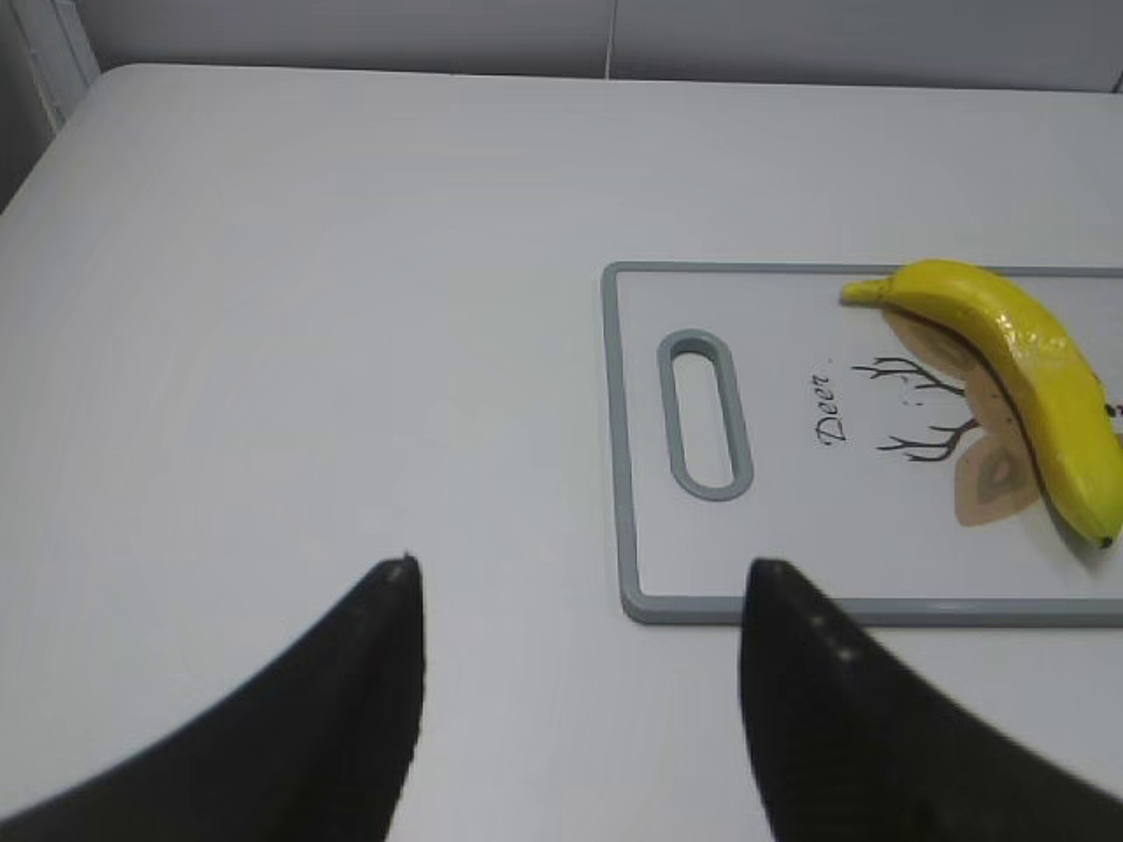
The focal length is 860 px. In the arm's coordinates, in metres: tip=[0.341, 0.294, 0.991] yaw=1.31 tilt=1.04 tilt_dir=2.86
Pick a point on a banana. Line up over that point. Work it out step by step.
Banana: at (1027, 378)
Going straight down, the gripper lands: below the picture
Offset right in the picture ≈ 0.232 m
Offset up in the picture ≈ 0.232 m
Picture right, in the arm's axes = (cos(yaw), sin(yaw)) = (cos(1.31), sin(1.31)) = (0.258, 0.966)
Picture up, in the arm's axes = (-sin(yaw), cos(yaw)) = (-0.966, 0.258)
Move = offset right · picture right + offset up · picture up = 0.232 · (0.258, 0.966) + 0.232 · (-0.966, 0.258) = (-0.164, 0.284) m
New position = tip + move = (0.341, 0.294) + (-0.164, 0.284) = (0.177, 0.578) m
Distance to move = √((-0.164)² + 0.284²) = 0.328 m
Lined up before the move (within 0.02 m)? 0.328 ≥ 0.02, so no
